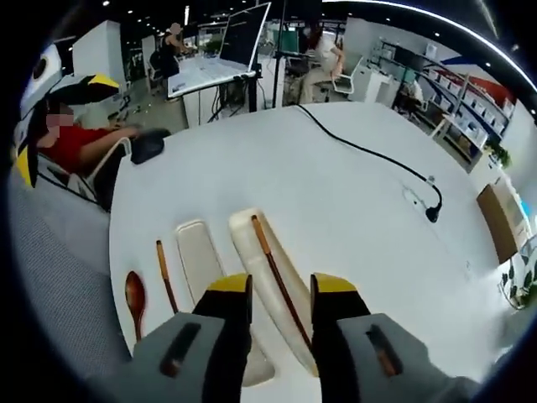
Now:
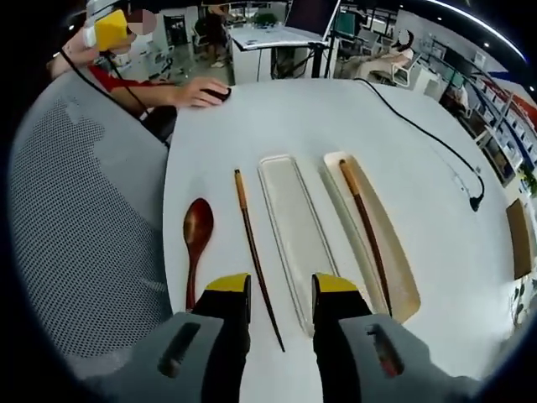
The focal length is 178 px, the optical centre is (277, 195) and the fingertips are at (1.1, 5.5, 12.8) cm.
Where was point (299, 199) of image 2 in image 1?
[212, 263]
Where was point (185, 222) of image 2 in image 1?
[126, 291]
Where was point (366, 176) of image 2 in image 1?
[273, 232]
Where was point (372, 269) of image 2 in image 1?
[291, 326]
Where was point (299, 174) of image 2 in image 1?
[211, 237]
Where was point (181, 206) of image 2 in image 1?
[122, 275]
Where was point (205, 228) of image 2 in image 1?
[139, 297]
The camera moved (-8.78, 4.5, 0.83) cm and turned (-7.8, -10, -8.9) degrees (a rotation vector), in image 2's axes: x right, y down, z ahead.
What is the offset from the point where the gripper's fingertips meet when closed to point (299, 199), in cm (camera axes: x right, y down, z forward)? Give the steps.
Match in image 1: (212, 263)
Lens distortion: too large to triangulate
Depth ≈ 22.6 cm
Right of the camera = (x − centre x) × depth ÷ focal length = (299 − 277) × 22.6 ÷ 178 = 2.8 cm
Down from the camera = (y − centre y) × depth ÷ focal length = (199 − 195) × 22.6 ÷ 178 = 0.5 cm
From the fingertips = (right, down, depth) − fingertips = (2.8, 0.5, 22.6) − (1.1, 5.5, 12.8) = (1.7, -5.0, 9.8) cm
If I closed now, would that point be between the fingertips? no
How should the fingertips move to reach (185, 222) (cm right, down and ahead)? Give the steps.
Match in image 1: (126, 291)
Lens distortion: too large to triangulate
Depth ≈ 19.2 cm
Right of the camera ≈ -11.1 cm
Down from the camera ≈ 3.3 cm
From the fingertips = (right, down, depth) − fingertips = (-11.1, 3.3, 19.2) − (1.1, 5.5, 12.8) = (-12.2, -2.2, 6.4) cm
If I closed now, would that point be between the fingertips? no
